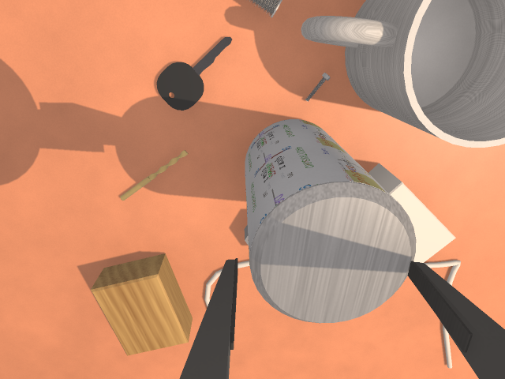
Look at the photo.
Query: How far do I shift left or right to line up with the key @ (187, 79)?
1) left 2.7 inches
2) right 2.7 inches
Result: 1
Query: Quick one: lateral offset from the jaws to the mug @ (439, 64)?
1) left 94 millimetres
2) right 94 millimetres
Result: 2
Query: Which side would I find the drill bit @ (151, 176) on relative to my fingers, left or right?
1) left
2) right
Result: 1
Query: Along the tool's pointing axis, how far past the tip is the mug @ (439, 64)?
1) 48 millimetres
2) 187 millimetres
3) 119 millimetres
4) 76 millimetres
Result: 3
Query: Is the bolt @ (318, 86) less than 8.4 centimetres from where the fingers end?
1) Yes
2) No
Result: 2
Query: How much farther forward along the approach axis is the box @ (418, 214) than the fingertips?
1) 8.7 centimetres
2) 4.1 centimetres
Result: 1
